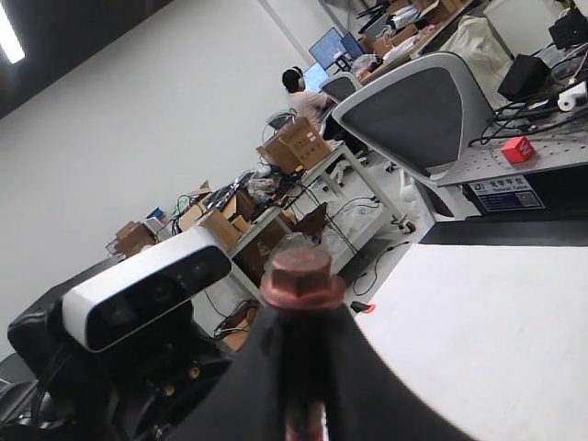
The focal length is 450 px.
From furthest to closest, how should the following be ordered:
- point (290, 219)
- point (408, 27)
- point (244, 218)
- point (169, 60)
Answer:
1. point (169, 60)
2. point (408, 27)
3. point (290, 219)
4. point (244, 218)

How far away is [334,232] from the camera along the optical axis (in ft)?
9.206

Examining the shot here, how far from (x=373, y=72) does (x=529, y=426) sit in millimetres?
3482

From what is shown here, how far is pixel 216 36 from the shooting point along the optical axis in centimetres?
434.4

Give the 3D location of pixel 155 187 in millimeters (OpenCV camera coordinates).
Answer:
(-1263, -116, 4021)

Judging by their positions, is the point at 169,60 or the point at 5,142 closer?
the point at 5,142

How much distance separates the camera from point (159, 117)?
407.2 cm

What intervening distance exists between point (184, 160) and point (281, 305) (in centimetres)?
418.1

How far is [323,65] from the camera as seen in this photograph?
4.407 m

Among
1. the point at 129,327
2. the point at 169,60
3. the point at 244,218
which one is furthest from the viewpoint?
the point at 169,60

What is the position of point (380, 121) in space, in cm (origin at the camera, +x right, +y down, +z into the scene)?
(25.6, -24.1, 137.1)

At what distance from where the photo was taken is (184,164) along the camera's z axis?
13.537ft

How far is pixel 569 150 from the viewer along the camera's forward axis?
0.657 m

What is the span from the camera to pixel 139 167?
3.978 meters

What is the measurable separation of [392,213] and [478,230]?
1986 millimetres

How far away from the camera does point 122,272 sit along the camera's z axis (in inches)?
7.23

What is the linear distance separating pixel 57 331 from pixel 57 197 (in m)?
3.946

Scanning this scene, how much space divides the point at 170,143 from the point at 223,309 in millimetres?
1715

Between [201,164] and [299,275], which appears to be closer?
[299,275]

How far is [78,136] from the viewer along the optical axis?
3.799 meters

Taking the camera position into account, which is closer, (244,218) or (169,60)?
(244,218)

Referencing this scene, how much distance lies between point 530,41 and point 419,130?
2.643 meters

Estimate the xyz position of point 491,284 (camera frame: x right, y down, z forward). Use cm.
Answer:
(27.2, 11.6, 63.0)
